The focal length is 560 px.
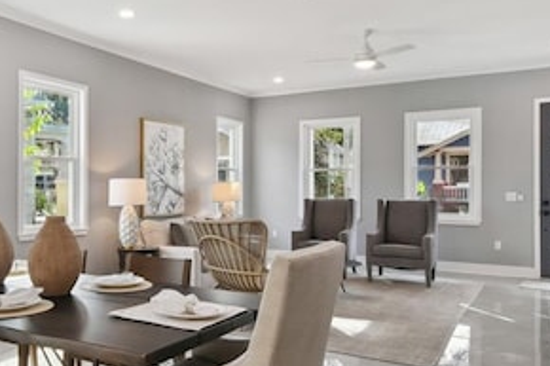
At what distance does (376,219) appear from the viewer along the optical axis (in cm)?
832

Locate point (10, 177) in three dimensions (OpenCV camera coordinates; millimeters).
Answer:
(-2266, -48, 4466)

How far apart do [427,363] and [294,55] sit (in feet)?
12.8

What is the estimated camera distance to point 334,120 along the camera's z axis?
8724mm

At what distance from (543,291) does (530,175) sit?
164 cm

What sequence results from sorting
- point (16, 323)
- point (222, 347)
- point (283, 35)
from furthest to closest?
1. point (283, 35)
2. point (222, 347)
3. point (16, 323)

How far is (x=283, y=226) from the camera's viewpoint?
9.06 metres

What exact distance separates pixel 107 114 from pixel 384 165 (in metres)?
4.23

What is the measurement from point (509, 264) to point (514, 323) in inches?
109

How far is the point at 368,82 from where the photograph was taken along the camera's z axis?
27.6ft

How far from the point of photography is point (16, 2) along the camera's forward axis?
429 cm

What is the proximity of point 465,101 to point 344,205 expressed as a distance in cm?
219

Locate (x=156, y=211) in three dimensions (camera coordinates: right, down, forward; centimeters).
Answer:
(-145, 34, 662)

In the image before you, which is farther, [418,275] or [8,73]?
[418,275]

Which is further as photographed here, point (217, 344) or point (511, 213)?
point (511, 213)

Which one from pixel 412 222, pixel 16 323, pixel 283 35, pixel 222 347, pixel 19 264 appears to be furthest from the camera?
pixel 412 222

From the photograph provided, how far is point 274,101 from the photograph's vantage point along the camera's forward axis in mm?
9101

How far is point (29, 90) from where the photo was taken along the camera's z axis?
4.80 metres

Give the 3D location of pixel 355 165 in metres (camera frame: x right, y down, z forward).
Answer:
(1.10, -0.25, 8.59)

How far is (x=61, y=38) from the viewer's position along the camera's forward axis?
5.09m

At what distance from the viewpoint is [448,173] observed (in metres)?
8.15

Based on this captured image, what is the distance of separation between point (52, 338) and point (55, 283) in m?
0.62

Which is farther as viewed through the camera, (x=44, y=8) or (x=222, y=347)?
(x=44, y=8)
